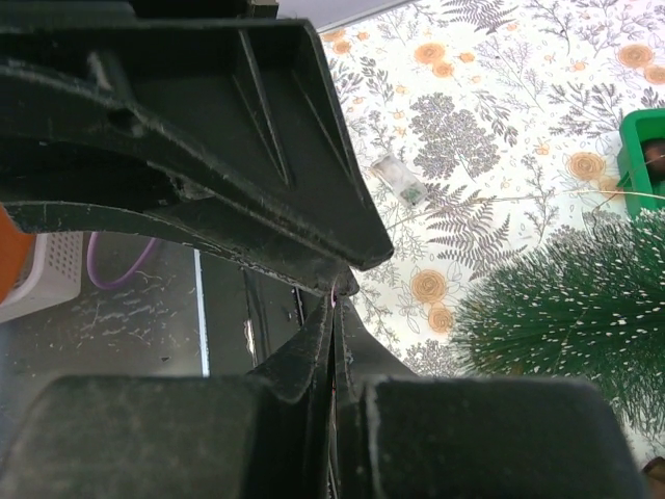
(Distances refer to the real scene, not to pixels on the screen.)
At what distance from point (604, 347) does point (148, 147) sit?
7.67 inches

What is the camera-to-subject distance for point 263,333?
1.605 feet

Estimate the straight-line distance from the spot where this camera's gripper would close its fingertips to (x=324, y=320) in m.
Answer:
0.035

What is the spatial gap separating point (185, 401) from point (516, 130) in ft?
1.872

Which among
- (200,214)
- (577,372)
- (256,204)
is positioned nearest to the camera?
(256,204)

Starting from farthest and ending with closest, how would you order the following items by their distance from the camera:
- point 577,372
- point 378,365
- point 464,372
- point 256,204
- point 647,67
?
point 647,67 > point 464,372 > point 577,372 > point 256,204 > point 378,365

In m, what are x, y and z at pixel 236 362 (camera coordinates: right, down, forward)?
(-0.118, 0.128, 0.480)

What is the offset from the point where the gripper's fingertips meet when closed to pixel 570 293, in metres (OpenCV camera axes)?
(0.115, 0.000, 0.045)

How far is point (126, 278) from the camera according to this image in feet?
1.857

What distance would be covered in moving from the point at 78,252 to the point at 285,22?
590 mm

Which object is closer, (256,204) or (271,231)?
(256,204)

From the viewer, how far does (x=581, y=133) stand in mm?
497

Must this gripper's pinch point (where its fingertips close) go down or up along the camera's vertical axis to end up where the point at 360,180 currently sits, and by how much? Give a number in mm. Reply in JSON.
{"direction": "up", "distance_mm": 43}

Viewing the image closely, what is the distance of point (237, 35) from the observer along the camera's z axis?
0.118 metres

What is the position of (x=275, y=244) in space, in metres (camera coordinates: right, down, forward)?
(-0.021, -0.003, 0.143)

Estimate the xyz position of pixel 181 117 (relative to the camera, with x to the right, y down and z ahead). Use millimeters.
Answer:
(-44, -39, 115)

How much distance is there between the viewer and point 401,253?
1.607ft

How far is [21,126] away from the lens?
0.327ft

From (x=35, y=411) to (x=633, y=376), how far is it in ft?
0.669

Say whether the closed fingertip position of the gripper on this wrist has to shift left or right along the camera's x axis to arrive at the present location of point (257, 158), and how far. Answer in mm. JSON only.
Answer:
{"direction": "left", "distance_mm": 21}

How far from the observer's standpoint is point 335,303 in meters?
0.131

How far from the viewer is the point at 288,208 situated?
0.116 m

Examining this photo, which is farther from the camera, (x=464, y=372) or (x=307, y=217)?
(x=464, y=372)

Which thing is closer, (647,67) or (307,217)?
(307,217)

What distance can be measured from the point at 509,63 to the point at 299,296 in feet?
1.418

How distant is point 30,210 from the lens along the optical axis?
0.129m
